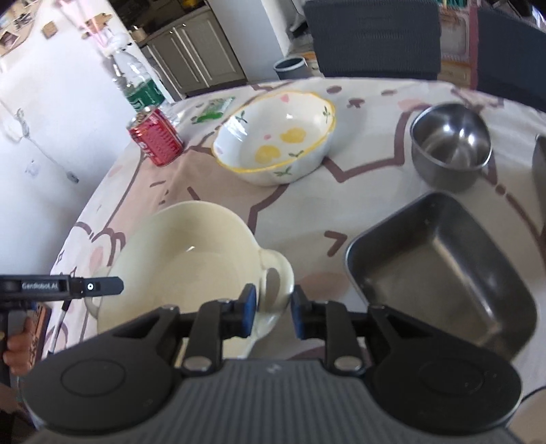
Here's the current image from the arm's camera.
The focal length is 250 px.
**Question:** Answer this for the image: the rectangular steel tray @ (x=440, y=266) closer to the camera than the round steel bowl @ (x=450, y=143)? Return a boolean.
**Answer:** True

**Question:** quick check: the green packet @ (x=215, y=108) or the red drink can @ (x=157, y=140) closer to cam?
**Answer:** The red drink can

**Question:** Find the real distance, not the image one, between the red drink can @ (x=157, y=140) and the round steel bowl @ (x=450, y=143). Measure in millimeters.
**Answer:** About 409 mm

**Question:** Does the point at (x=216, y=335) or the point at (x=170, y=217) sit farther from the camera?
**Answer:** The point at (x=170, y=217)

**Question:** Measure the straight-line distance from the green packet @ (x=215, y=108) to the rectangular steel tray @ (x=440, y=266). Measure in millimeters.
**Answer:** About 444 mm

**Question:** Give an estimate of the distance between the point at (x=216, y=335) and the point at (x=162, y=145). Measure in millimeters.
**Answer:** About 378 mm

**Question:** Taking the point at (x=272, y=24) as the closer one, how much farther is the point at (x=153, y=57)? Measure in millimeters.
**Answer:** About 558 mm

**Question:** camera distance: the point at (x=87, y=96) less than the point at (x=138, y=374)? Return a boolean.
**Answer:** False

